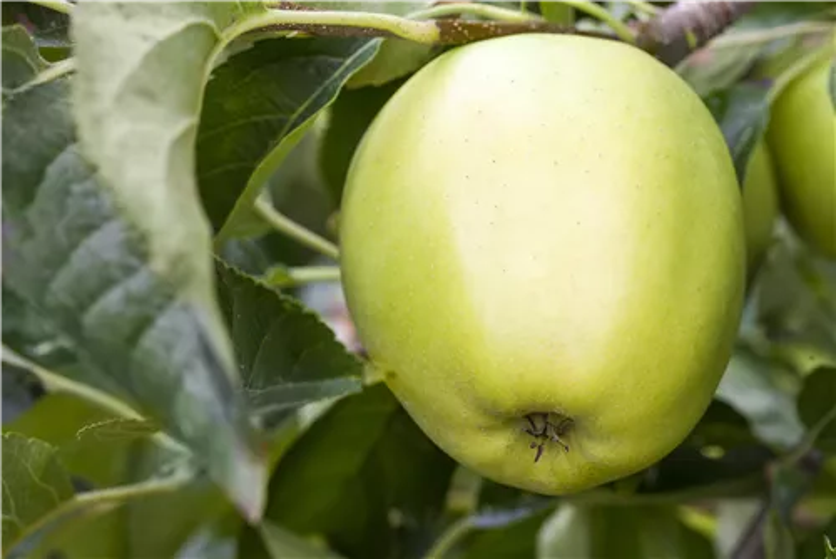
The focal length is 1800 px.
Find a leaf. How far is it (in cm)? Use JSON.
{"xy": [265, 116], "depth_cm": 35.6}
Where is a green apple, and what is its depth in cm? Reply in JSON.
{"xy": [545, 258], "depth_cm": 30.5}
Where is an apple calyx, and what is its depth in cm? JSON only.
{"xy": [547, 430], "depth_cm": 32.4}
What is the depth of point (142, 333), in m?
0.27
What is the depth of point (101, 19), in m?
0.28
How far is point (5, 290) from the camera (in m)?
0.28
